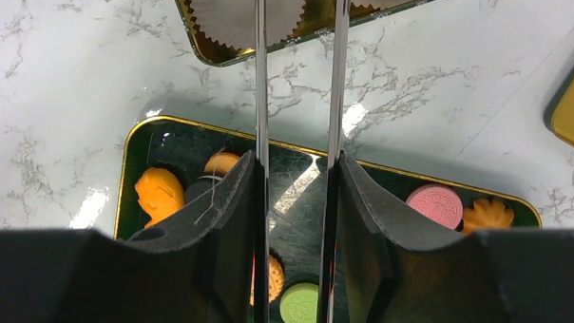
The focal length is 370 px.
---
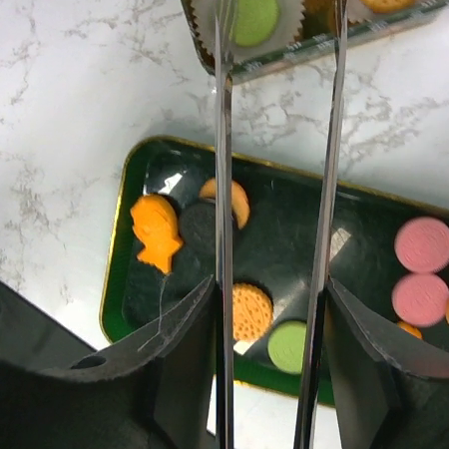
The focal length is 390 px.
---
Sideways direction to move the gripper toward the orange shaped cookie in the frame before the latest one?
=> Right
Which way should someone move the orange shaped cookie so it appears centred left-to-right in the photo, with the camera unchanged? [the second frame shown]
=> Right
